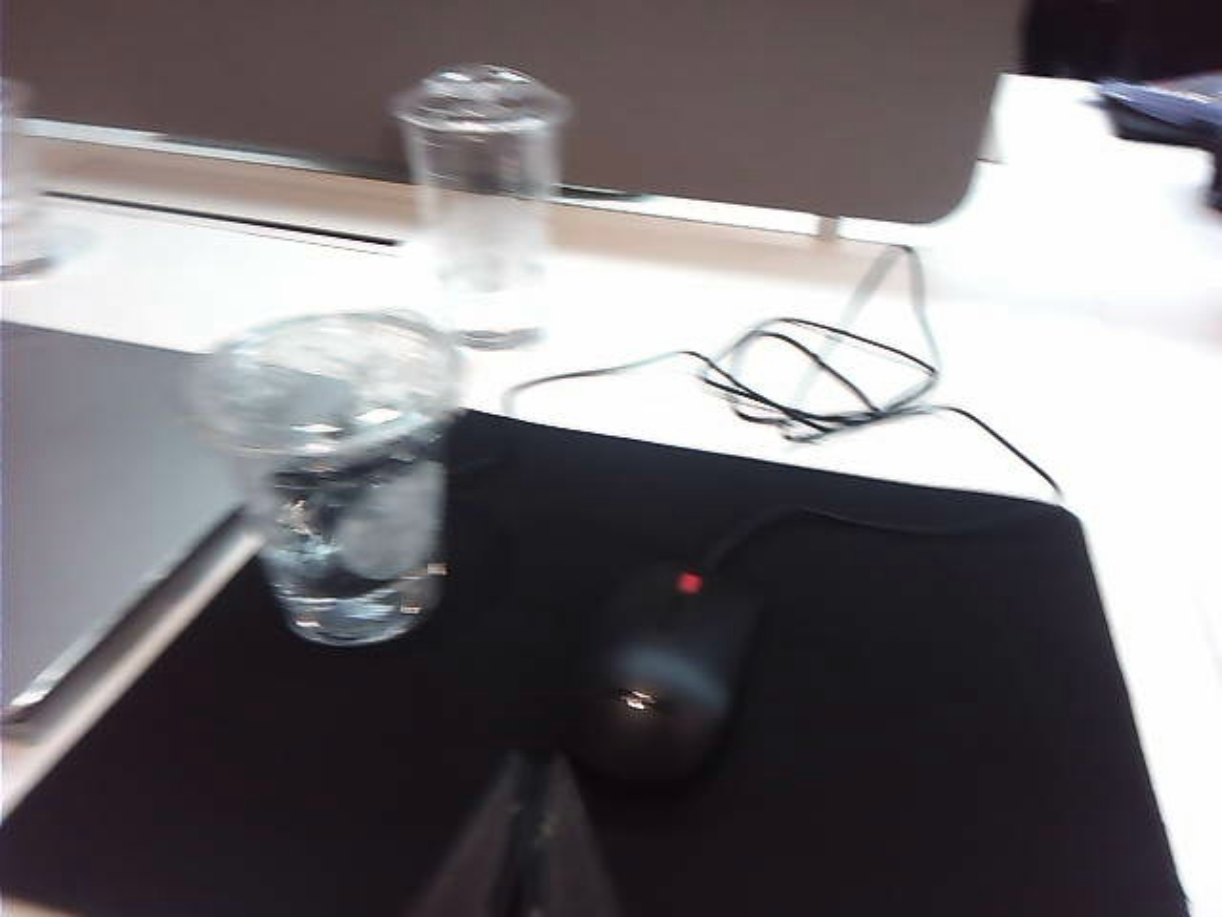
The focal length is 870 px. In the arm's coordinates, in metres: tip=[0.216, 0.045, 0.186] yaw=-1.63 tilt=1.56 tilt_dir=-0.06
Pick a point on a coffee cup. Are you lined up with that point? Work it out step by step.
Coffee cup: pixel (342, 478)
Where the gripper would land, going straight down: below the picture
Gap right in the picture ≈ -0.082 m
Gap up in the picture ≈ 0.173 m
Picture right, in the arm's axes = (cos(yaw), sin(yaw)) = (cos(-1.63), sin(-1.63)) = (-0.059, -0.998)
Picture up, in the arm's axes = (-sin(yaw), cos(yaw)) = (0.998, -0.059)
Move = gap right × picture right + gap up × picture up = -0.082 × (-0.059, -0.998) + 0.173 × (0.998, -0.059) = (0.177, 0.072) m
New position = tip + move = (0.216, 0.045) + (0.177, 0.072) = (0.393, 0.117) m
Length of the move = √(0.177² + 0.072²) = 0.191 m
Lined up (within 0.02 m)? 0.191 ≥ 0.02, so no
